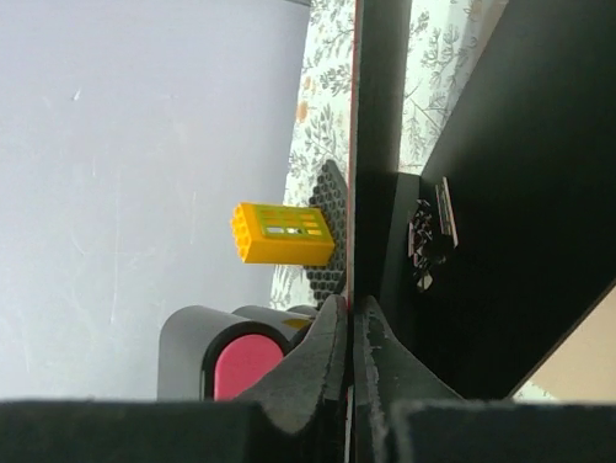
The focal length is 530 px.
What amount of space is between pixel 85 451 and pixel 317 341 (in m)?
0.073

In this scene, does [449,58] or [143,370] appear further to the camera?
[143,370]

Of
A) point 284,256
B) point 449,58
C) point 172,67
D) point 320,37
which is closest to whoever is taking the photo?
point 449,58

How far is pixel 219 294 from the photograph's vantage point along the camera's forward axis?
0.828 metres

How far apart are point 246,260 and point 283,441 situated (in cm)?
52.1

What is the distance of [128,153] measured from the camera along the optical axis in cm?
73.6

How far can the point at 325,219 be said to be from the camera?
612 mm

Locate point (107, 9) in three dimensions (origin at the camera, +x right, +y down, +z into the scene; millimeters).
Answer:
(-248, -277, 689)

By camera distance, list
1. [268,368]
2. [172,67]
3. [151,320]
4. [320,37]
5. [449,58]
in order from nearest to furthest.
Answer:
[268,368] → [449,58] → [320,37] → [172,67] → [151,320]

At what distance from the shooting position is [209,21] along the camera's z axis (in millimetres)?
735

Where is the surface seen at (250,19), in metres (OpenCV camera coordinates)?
(-0.079, -0.295, 0.754)

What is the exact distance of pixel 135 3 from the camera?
69.9cm

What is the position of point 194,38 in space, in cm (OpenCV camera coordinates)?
(-15.0, -25.9, 73.4)

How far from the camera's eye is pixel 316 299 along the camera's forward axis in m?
0.617

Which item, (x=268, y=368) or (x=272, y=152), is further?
(x=272, y=152)

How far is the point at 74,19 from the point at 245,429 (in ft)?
2.475

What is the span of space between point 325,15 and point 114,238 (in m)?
0.409

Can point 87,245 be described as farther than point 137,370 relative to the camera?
No

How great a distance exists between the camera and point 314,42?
703 mm

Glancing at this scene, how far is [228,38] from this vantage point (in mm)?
749

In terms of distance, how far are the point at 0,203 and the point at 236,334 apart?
473 mm

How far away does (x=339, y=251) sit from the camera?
0.580m

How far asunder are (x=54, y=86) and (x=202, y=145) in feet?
0.632
